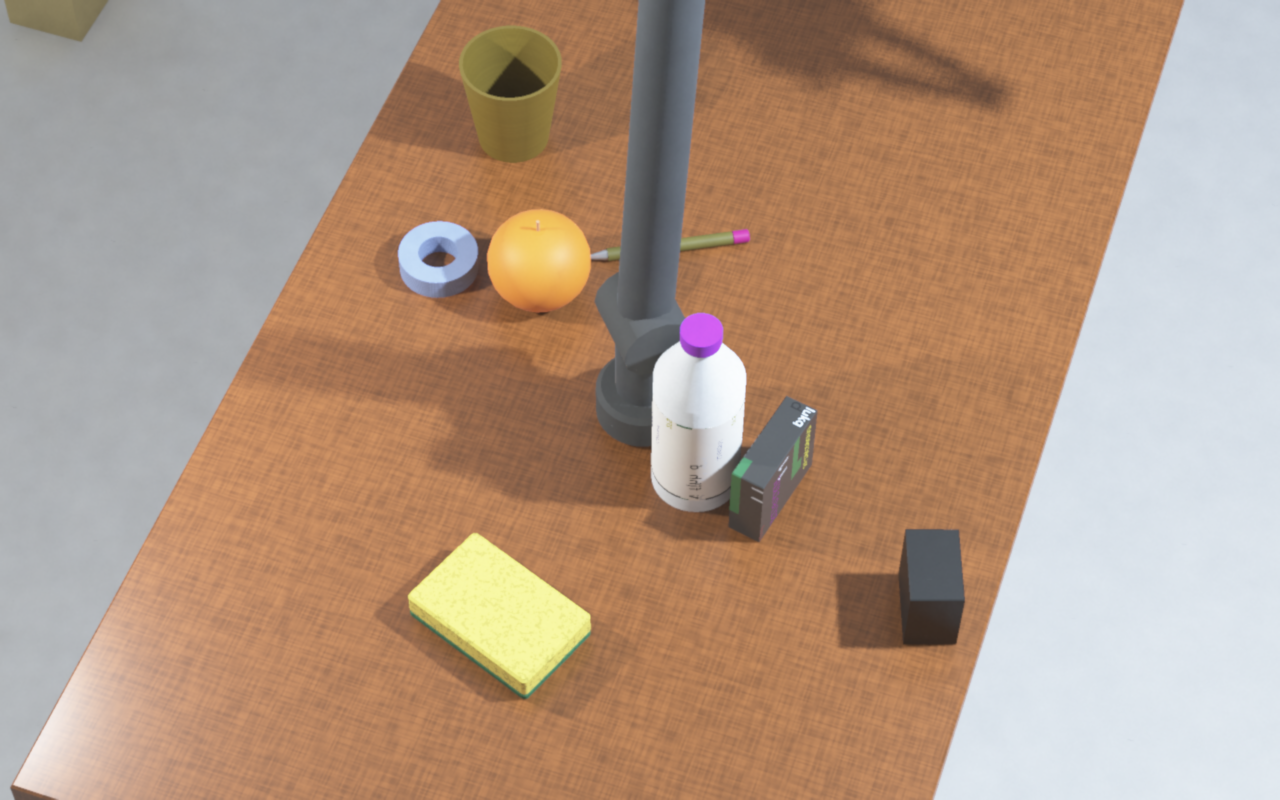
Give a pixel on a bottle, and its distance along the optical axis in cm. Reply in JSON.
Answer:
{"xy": [697, 417], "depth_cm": 190.4}

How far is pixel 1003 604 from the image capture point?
9.950 feet

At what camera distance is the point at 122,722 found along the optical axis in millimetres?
1891

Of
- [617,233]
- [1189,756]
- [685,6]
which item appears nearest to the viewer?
[685,6]

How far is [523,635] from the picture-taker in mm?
1906

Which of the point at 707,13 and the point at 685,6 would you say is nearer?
the point at 685,6

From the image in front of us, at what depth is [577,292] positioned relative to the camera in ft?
6.849

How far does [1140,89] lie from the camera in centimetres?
226.1

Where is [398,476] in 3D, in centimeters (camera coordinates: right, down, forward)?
(-18.3, 5.8, 201.8)

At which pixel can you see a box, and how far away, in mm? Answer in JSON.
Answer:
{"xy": [931, 586], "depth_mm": 1891}

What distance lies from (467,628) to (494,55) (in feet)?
1.736

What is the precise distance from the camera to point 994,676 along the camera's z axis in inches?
117.19

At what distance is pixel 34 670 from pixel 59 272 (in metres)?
0.574

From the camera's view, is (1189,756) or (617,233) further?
(1189,756)

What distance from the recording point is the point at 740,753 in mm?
1880

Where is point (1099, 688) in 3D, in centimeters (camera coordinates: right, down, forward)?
(51.3, 32.2, 296.8)

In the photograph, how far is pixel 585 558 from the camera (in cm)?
197.6

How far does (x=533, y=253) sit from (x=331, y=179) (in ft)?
4.569

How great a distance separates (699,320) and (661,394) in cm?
6.5
